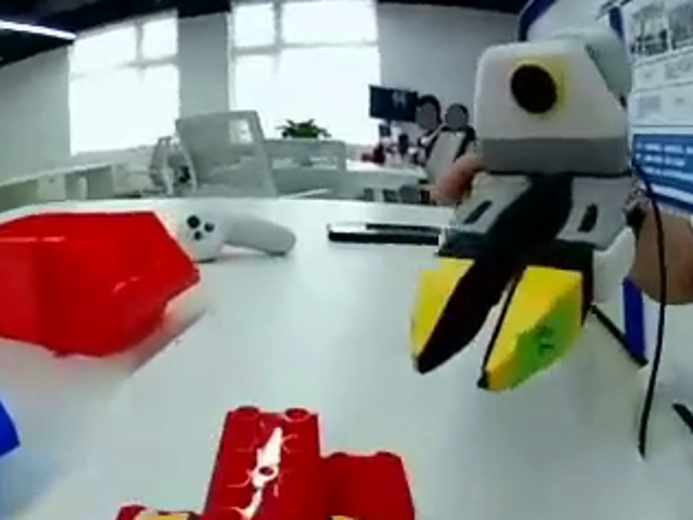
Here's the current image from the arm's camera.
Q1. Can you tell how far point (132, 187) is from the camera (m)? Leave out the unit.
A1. 4.19

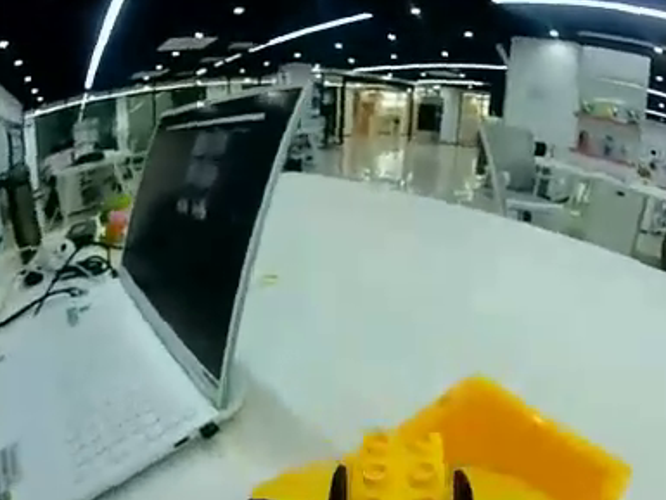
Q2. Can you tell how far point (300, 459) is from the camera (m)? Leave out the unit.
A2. 0.23

